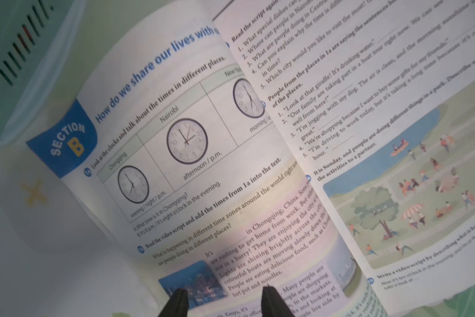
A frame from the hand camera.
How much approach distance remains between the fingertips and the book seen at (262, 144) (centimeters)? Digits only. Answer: 5.9
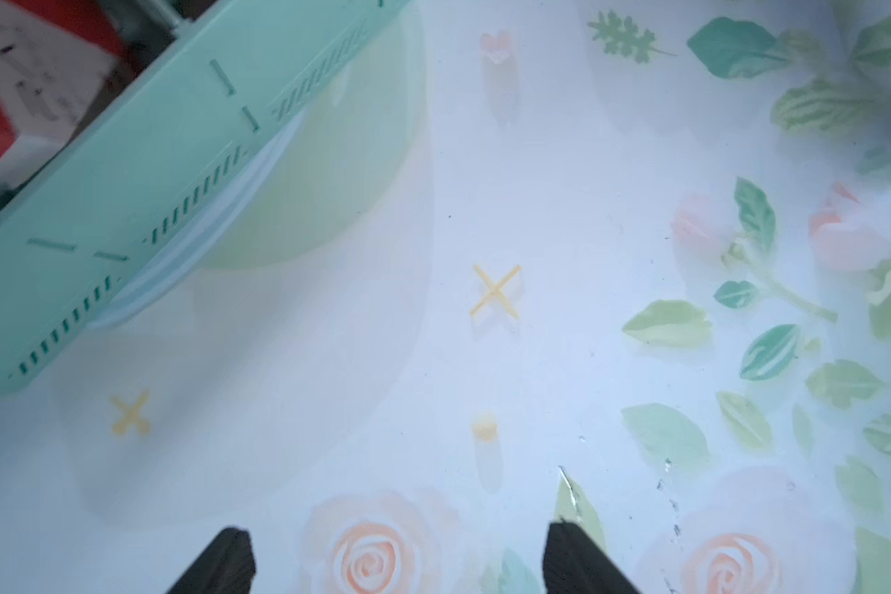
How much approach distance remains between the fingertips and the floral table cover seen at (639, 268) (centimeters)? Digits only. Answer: 13.6
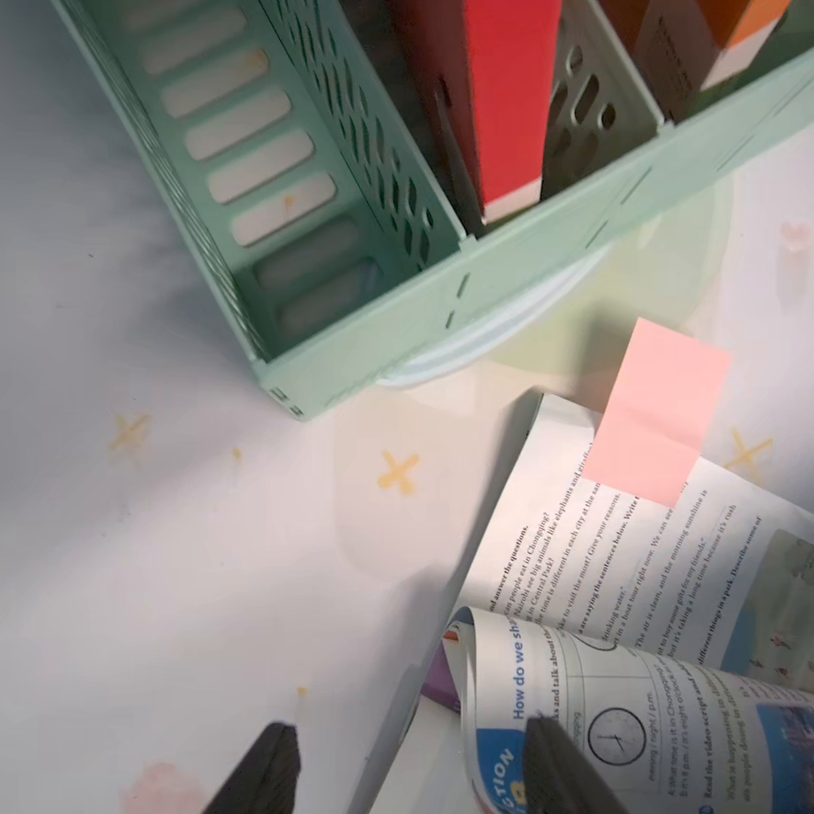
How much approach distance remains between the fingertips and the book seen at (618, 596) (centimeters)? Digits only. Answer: 12.4
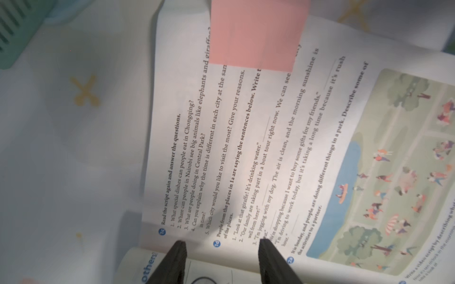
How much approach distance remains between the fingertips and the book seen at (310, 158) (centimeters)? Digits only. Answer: 3.6
